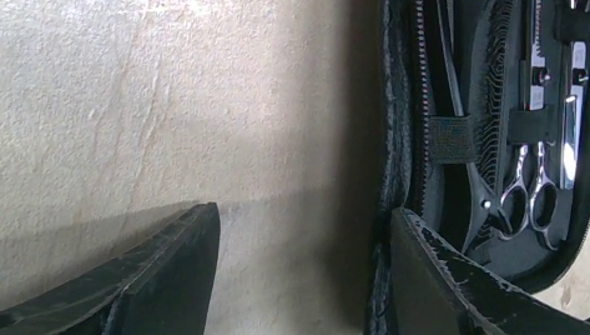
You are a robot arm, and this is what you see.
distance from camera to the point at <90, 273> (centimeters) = 9.8
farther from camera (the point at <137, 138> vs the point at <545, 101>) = point at <545, 101>
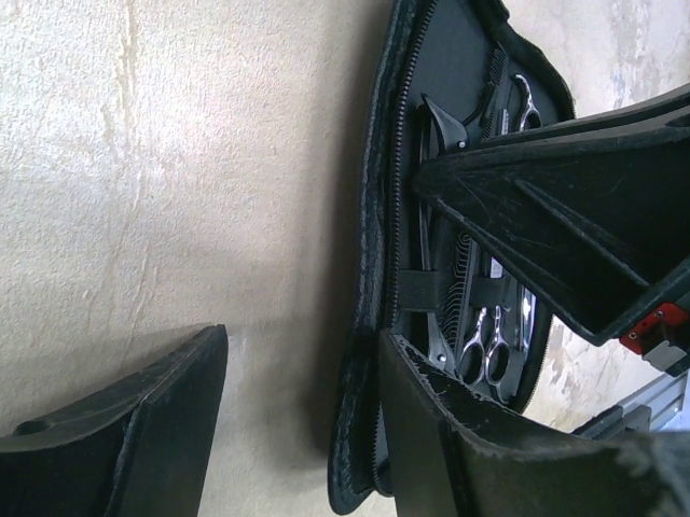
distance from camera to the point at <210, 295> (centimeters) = 14.6
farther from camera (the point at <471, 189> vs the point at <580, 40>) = point at <580, 40>
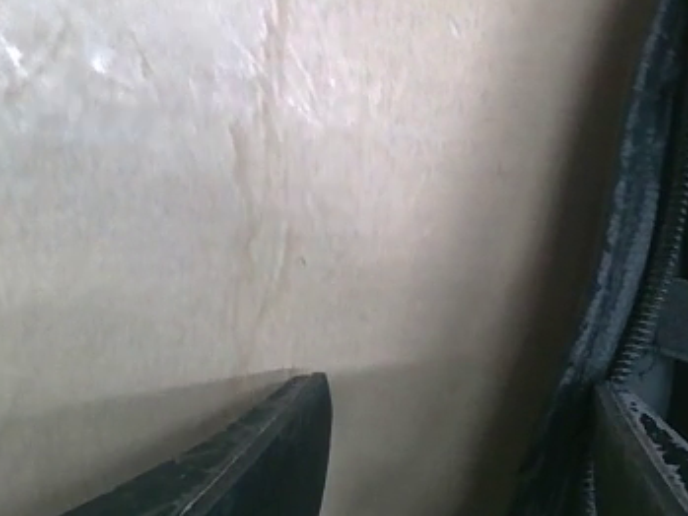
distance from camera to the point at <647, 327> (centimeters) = 17.5
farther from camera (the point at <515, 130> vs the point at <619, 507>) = point at <515, 130>
